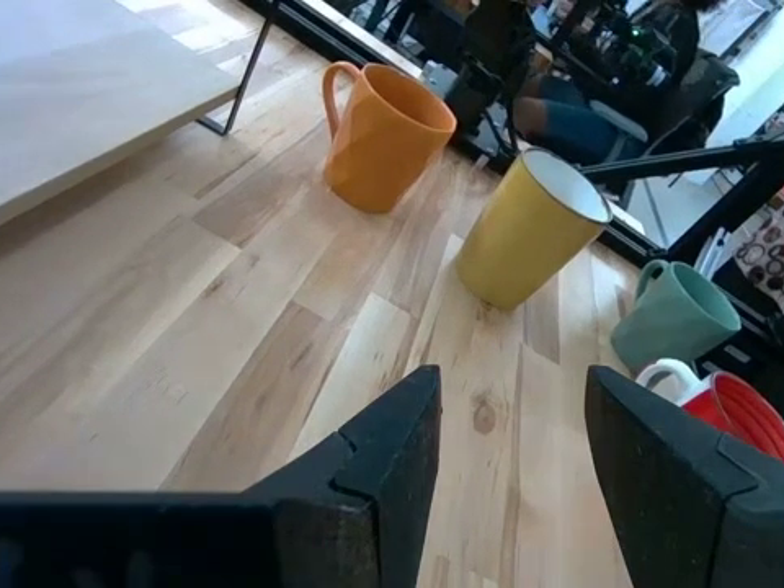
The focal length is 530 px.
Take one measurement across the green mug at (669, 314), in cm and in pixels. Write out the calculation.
Real size ≈ 12.2 cm
Edges: (616, 352), (712, 284)
Apparent size = √((712 − 616)² + (352 − 284)²) = 118 px
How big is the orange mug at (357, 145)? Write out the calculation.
Real size ≈ 11.6 cm
Edges: (330, 184), (407, 76)
Apparent size = √((407 − 330)² + (184 − 76)²) = 133 px
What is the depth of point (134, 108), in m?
0.316
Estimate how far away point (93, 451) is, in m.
0.224
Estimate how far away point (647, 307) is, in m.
0.520
